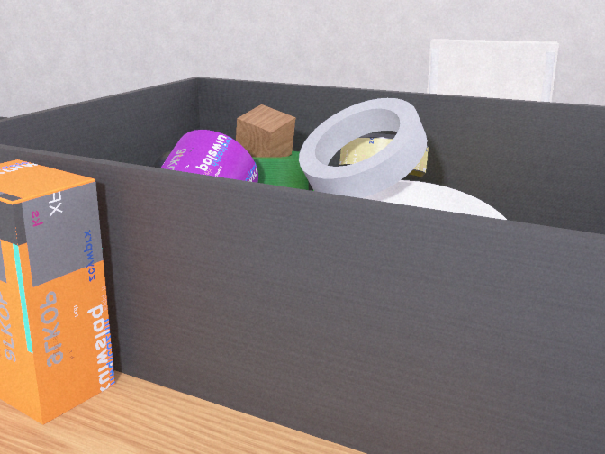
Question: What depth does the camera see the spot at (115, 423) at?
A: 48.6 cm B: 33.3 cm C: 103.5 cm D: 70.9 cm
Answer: A: 48.6 cm

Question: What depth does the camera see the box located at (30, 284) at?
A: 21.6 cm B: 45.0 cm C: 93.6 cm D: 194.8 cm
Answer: B: 45.0 cm

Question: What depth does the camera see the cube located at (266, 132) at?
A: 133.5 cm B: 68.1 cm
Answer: B: 68.1 cm

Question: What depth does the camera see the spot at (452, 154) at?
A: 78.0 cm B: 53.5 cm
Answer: A: 78.0 cm

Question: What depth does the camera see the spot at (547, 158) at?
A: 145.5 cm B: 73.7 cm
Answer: B: 73.7 cm

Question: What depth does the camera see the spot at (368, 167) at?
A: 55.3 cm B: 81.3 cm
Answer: A: 55.3 cm

